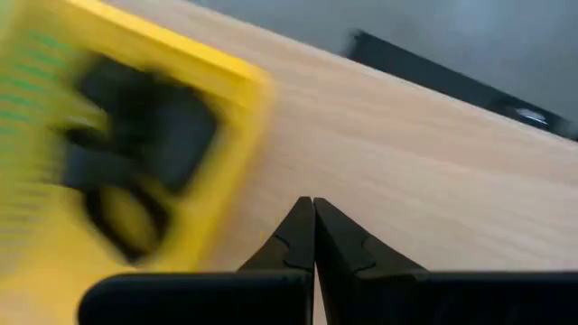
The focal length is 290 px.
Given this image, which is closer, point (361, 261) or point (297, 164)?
point (361, 261)

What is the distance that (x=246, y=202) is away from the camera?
0.453 feet

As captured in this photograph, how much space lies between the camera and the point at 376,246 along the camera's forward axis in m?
0.068

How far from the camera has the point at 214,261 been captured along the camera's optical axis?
138 millimetres

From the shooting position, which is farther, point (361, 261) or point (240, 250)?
point (240, 250)

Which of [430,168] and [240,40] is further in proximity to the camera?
[240,40]

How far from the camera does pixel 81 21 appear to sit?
0.451 ft

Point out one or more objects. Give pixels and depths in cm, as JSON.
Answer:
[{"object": "yellow tray", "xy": [135, 154], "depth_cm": 13.8}]

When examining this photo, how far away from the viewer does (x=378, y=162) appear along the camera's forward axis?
0.431ft

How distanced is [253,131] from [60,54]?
103 mm

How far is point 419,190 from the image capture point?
0.127 meters

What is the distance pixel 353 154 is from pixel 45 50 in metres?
0.157

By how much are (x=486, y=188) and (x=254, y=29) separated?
13.2 cm

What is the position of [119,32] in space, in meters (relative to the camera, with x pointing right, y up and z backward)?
(-0.079, 0.060, -0.137)

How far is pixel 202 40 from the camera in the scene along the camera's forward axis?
0.154m

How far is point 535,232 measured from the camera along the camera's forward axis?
11.7 cm

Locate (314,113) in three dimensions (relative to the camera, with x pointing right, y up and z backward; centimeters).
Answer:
(1.3, 2.2, -13.9)

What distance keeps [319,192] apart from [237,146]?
0.044 meters
